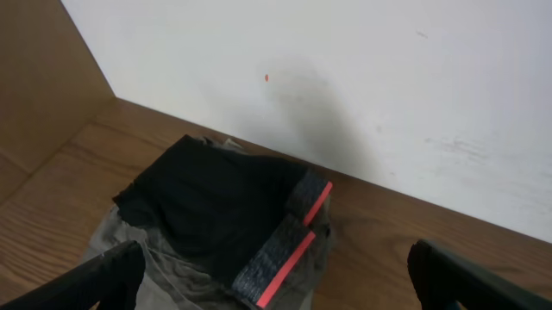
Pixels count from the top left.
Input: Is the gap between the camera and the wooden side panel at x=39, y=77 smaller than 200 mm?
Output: no
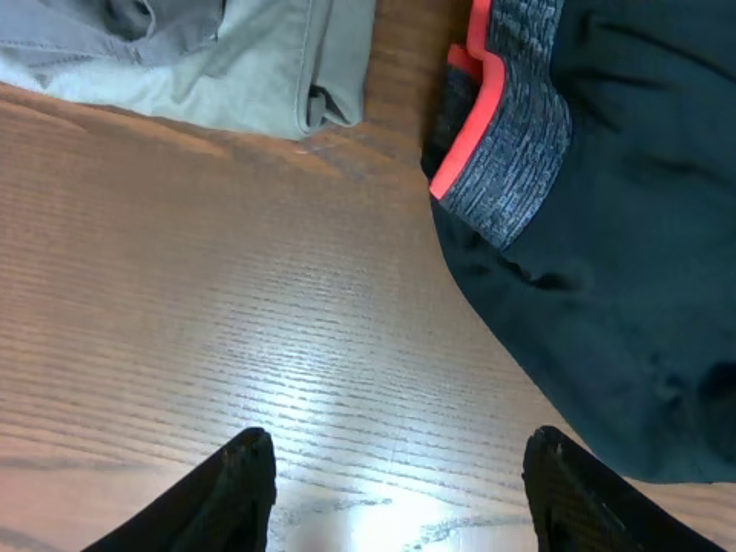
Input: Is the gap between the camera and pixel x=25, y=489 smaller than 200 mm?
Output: no
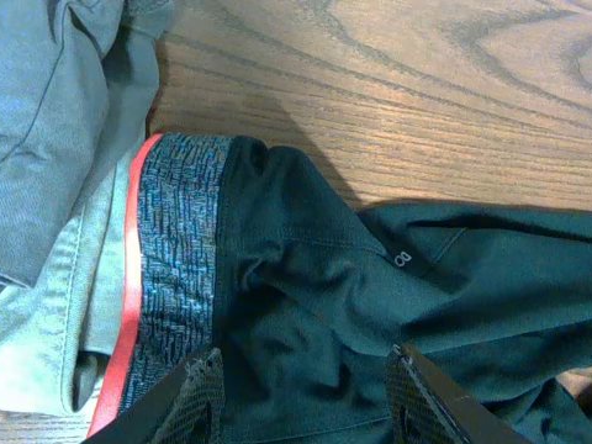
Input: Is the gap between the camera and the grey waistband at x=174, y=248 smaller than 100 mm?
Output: no
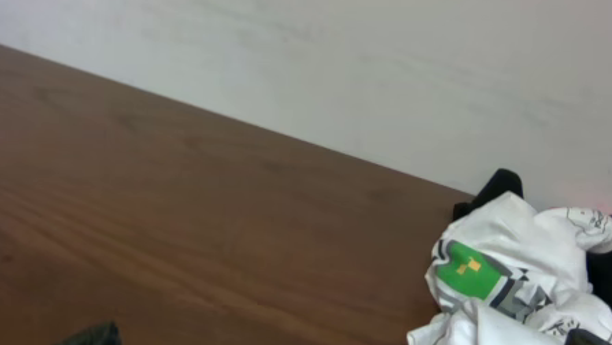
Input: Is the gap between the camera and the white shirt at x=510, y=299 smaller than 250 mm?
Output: no
